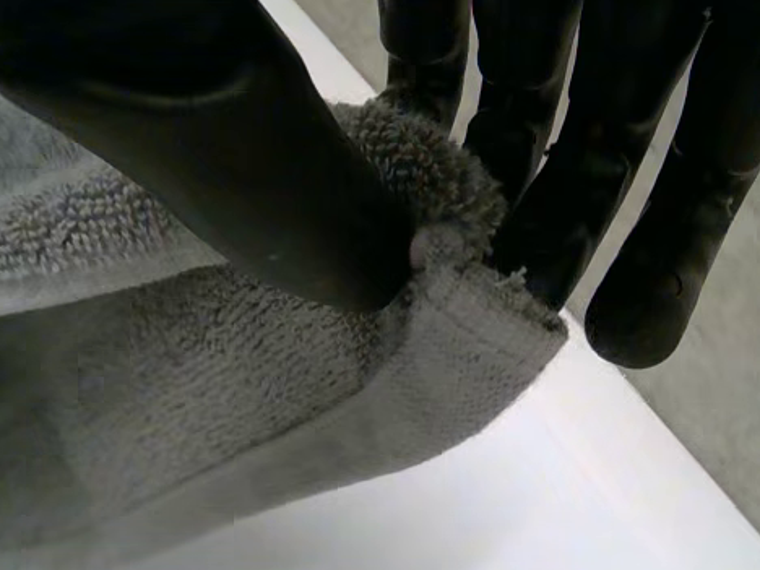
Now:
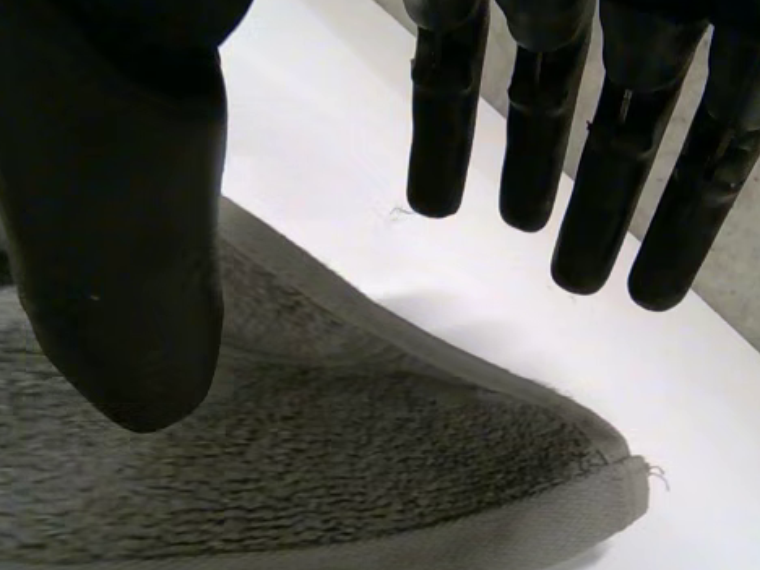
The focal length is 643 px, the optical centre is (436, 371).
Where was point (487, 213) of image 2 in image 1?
hidden
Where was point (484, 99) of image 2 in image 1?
hidden
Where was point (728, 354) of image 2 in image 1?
[617, 411]
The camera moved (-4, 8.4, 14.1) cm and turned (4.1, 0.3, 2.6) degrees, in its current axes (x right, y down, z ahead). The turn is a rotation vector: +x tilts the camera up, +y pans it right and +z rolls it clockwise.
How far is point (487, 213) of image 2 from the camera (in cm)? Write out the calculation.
Same point in image 1: hidden, so can't triangulate
Estimated depth ≈ 41.4 cm
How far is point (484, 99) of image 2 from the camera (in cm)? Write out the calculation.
Same point in image 1: hidden, so can't triangulate
Estimated depth ≈ 57.6 cm
